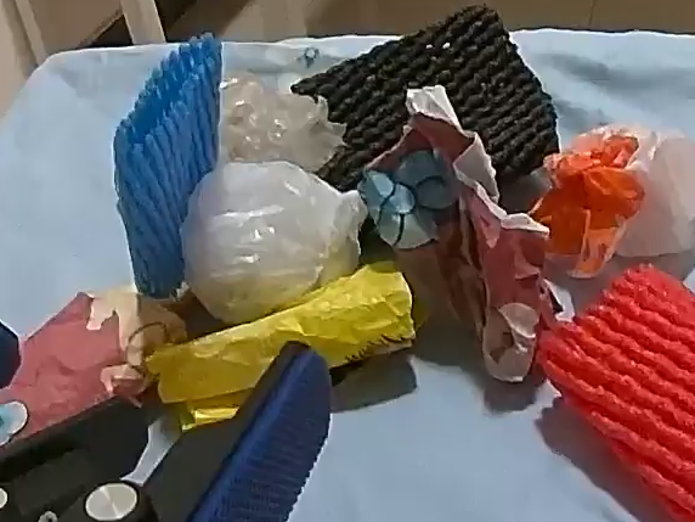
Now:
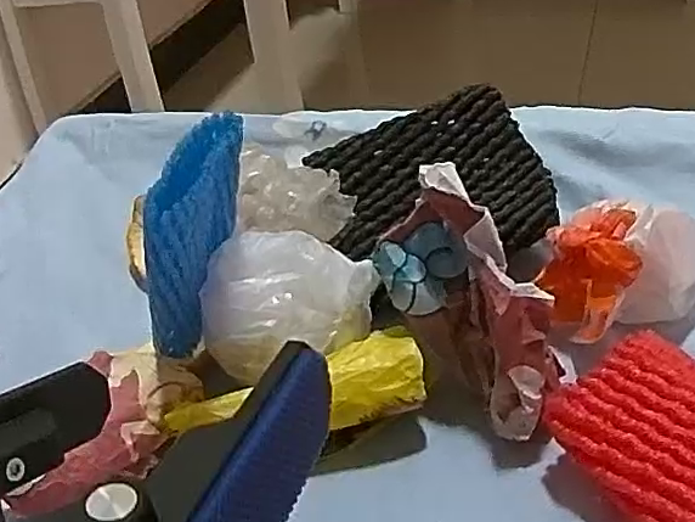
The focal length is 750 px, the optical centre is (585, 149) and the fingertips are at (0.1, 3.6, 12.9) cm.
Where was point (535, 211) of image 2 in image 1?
[533, 137]
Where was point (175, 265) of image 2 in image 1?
[151, 198]
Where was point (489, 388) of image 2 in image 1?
[481, 325]
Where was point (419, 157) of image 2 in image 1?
[411, 82]
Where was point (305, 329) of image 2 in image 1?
[289, 262]
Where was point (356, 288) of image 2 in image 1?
[343, 220]
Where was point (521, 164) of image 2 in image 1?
[519, 89]
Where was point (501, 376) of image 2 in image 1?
[493, 313]
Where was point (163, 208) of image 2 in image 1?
[136, 139]
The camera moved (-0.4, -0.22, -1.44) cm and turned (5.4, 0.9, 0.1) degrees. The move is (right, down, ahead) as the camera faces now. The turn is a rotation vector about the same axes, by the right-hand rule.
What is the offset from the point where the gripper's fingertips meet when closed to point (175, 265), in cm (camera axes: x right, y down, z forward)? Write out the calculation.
In image 1: (151, 198)
Lens distortion: noticeable, but triangulation still works here
Corrected for the turn = (151, 198) rotated by (-5.4, -0.9, -0.1) degrees = (130, 271)
Shift in x = 130 - 175 = -45 px
Pixels from centre = 130 - 585 = -455 px
Depth = (focal length * move right - pixels from centre * move ahead) / shift = (750 * (-0.4) - (-455) * (-1.44)) / (-45) = (-300 - 655.2) / (-45) = -955.2 / (-45) = 21.2 cm
Right of the camera: about -13.1 cm
Down from the camera: about 3.7 cm
From the fingertips = (right, down, depth) - fingertips = (-13.1, 3.7, 21.2) - (0.1, 3.6, 12.9) = (-13.2, 0.1, 8.3) cm
Between the fingers? no
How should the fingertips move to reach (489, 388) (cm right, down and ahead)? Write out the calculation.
In image 1: (481, 325)
Lens distortion: too large to triangulate
Depth by eye: about 23.7 cm
Right of the camera: about -3.2 cm
Down from the camera: about 7.9 cm
From the fingertips = (right, down, depth) - fingertips = (-3.2, 7.9, 23.7) - (0.1, 3.6, 12.9) = (-3.3, 4.3, 10.8) cm
Between the fingers? no
